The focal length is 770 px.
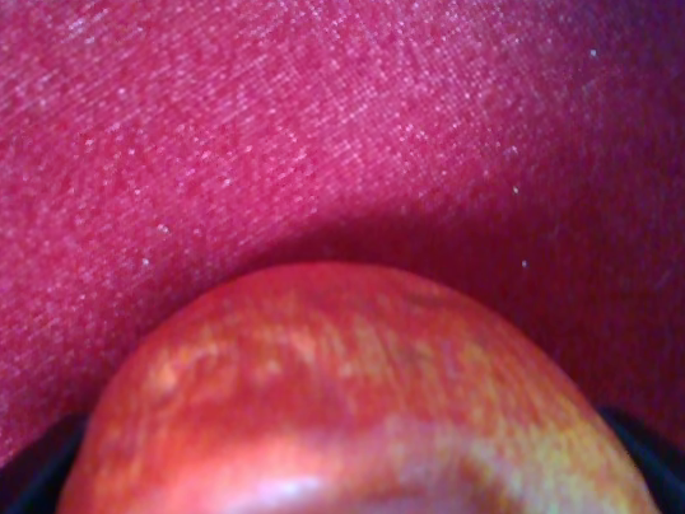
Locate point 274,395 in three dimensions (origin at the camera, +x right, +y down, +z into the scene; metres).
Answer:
(-0.007, 0.013, 0.074)

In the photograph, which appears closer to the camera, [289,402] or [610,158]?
[289,402]

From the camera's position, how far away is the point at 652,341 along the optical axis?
0.447ft

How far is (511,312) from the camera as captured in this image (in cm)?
13.2

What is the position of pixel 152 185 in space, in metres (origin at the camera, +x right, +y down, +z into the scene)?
(-0.030, -0.011, 0.121)

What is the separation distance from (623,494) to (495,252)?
0.06 metres

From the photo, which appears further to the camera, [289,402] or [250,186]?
[250,186]

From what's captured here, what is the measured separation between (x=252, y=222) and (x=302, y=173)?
0.037 ft

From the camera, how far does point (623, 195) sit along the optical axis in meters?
0.13

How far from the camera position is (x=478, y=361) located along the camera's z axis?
8.1cm

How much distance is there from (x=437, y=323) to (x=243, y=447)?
27mm

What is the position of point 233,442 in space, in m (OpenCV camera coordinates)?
(-0.010, 0.017, 0.069)

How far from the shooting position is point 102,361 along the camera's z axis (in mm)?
128

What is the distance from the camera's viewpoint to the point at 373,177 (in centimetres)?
12.4

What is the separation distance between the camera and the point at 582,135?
0.410ft

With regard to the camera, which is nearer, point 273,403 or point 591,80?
point 273,403

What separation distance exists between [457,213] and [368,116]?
0.85 inches

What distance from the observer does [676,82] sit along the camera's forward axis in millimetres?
124

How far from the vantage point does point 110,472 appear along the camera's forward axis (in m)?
0.07

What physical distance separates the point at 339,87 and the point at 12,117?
0.163ft

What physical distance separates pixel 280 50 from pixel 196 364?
0.06 metres
